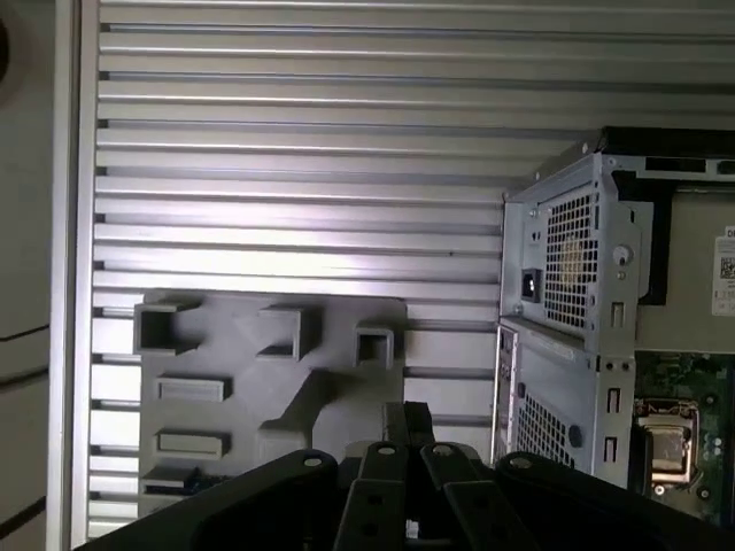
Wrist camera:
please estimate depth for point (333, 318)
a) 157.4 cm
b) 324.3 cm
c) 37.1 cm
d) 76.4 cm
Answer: c
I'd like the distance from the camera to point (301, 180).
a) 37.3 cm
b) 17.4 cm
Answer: a
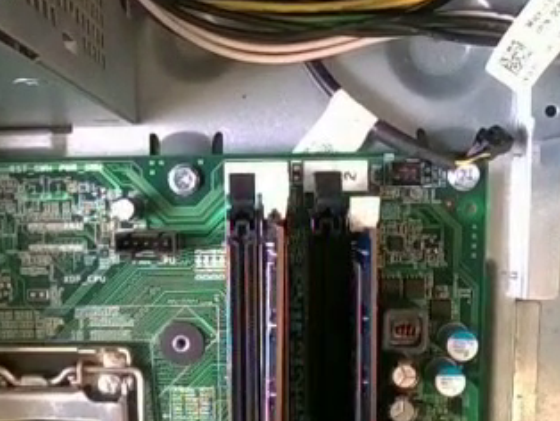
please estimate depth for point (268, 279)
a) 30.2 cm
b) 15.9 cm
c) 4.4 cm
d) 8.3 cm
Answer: b
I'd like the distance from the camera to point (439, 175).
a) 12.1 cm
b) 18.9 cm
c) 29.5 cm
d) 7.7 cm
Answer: b
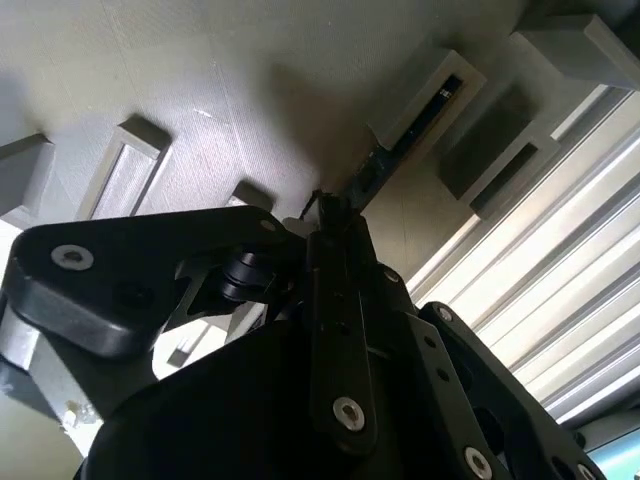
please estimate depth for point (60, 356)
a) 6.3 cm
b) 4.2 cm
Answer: a
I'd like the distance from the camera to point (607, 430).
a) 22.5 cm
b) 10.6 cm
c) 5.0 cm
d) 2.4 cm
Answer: a
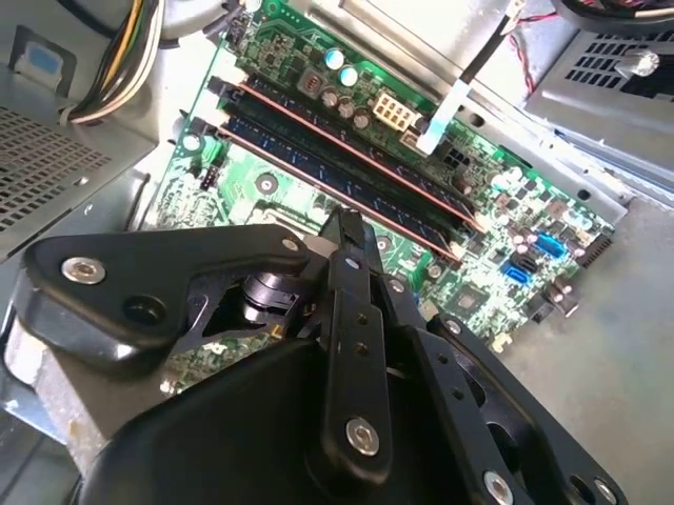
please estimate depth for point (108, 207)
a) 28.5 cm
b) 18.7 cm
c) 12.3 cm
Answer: b
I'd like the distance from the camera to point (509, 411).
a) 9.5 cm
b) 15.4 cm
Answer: a
